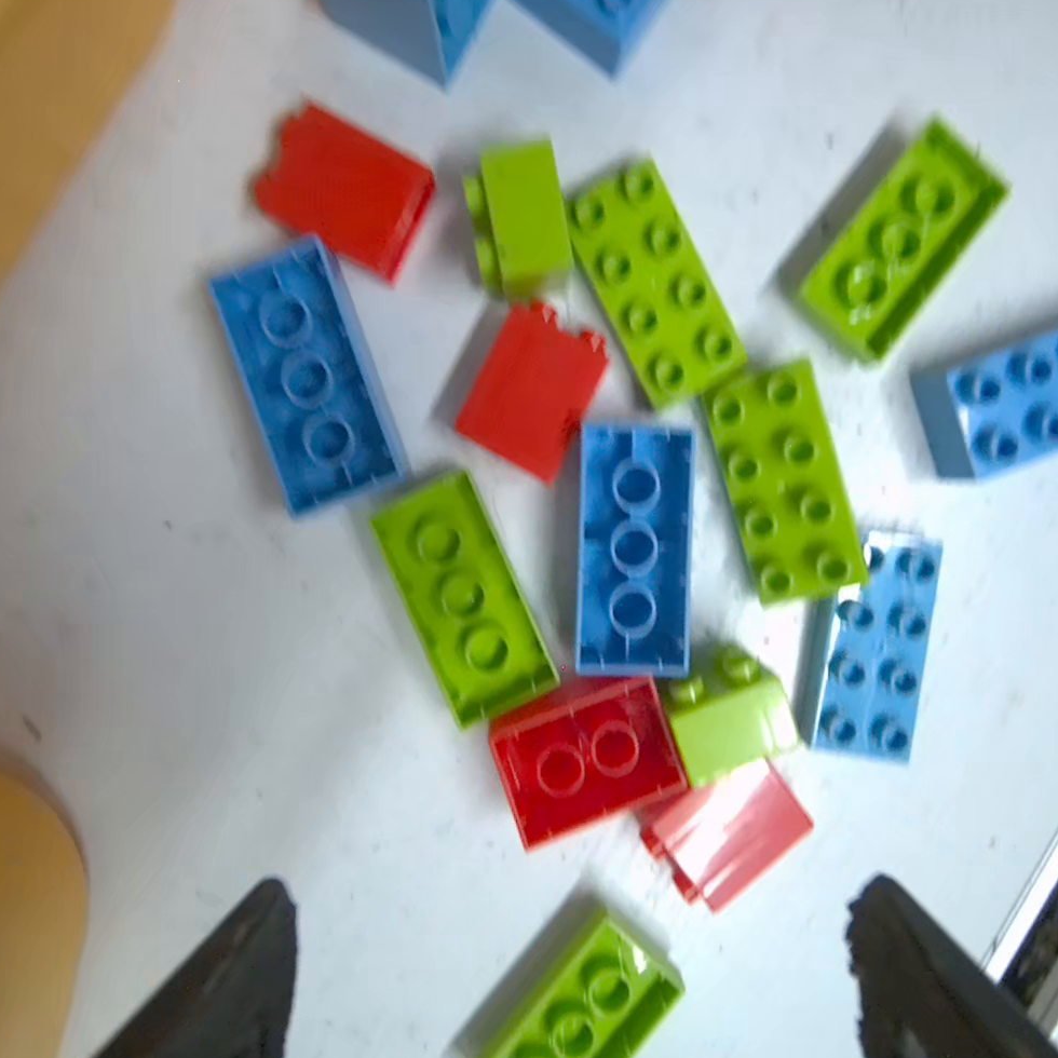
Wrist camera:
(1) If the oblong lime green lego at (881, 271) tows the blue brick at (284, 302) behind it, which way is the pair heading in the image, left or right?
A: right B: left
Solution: A
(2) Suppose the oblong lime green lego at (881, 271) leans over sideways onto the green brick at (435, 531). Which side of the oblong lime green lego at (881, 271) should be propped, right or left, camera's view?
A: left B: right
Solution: A
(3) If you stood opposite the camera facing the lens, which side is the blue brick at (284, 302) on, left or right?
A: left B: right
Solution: B
